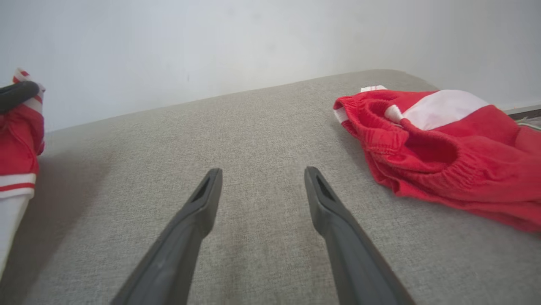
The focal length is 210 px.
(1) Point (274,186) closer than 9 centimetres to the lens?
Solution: no
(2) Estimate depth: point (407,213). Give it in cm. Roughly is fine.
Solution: 15 centimetres
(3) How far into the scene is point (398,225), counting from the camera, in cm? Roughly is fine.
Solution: 14 centimetres
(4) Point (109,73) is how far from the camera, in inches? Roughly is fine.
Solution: 18 inches
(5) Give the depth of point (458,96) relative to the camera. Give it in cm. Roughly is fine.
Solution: 20 centimetres
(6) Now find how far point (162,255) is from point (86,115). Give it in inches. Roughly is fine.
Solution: 26 inches
